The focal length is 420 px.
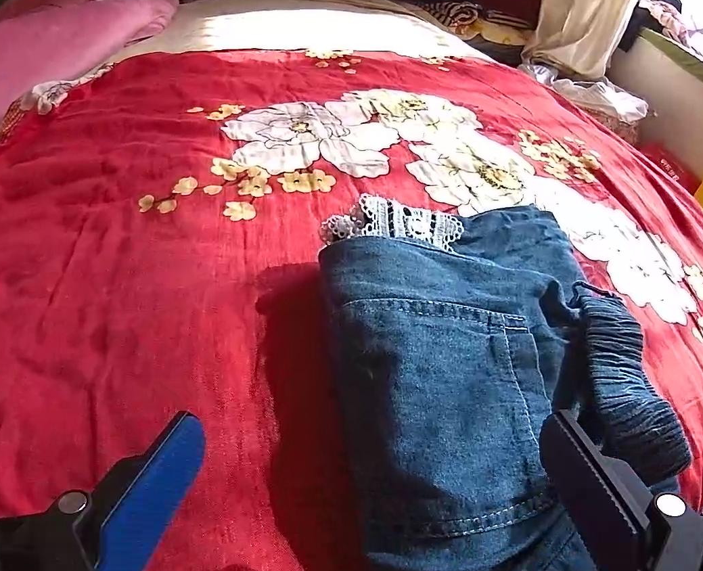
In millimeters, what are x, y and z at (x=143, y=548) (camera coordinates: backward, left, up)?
(-68, 46, -55)

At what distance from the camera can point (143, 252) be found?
25.0 centimetres

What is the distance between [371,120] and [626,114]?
1.317 meters

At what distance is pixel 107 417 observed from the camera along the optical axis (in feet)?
0.559

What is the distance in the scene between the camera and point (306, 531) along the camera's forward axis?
15.2 centimetres

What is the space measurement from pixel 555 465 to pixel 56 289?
0.278 metres

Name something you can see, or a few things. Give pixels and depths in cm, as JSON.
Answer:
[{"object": "elastic waistband", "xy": [635, 386], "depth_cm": 15.2}, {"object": "bed", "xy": [66, 251], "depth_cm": 24.4}, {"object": "red floral blanket", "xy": [100, 346], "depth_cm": 19.7}, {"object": "pants", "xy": [438, 413], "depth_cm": 15.1}]

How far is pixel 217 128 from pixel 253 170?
0.084m

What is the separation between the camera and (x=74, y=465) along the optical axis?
5.92 inches

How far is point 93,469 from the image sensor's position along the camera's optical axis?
151mm

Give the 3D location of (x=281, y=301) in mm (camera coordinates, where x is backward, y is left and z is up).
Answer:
(-231, 39, -9)

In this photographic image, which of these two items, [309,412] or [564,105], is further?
[564,105]

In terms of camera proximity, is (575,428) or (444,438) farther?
(444,438)

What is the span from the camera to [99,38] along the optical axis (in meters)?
0.575

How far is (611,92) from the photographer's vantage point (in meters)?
1.221

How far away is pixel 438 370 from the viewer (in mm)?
163

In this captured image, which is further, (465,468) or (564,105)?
(564,105)

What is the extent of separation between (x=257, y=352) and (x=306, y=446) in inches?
2.18
